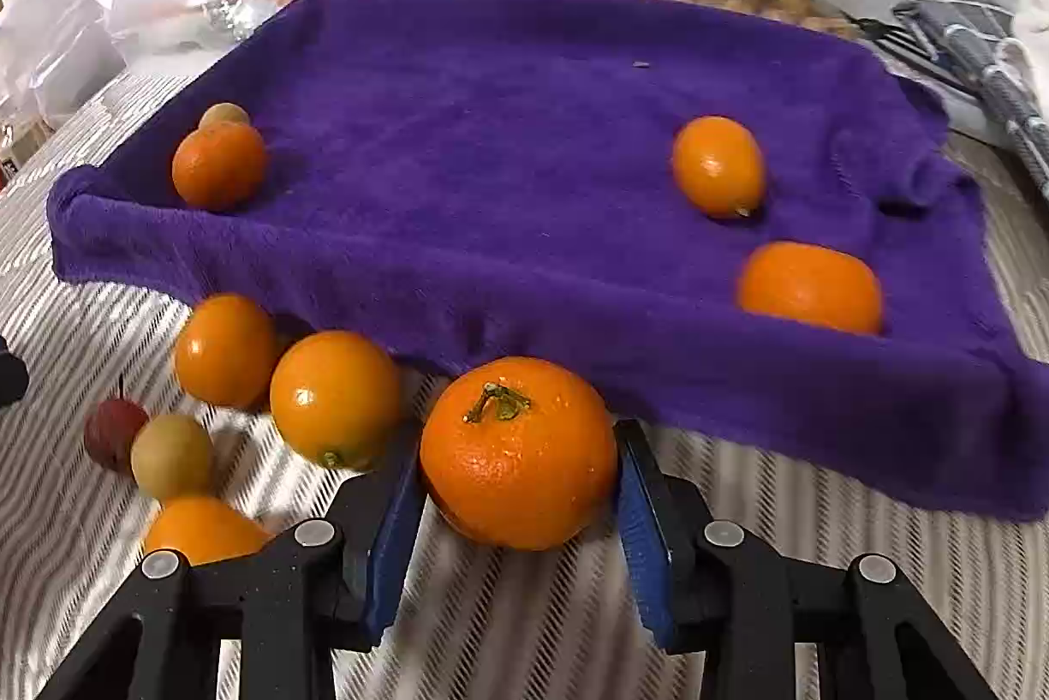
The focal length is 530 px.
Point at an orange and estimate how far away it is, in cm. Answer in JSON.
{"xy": [515, 451], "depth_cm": 9.3}
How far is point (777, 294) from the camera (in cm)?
11.7
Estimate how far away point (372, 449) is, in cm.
11.7
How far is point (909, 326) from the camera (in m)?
0.129
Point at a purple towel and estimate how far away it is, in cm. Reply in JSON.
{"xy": [467, 196], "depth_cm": 18.3}
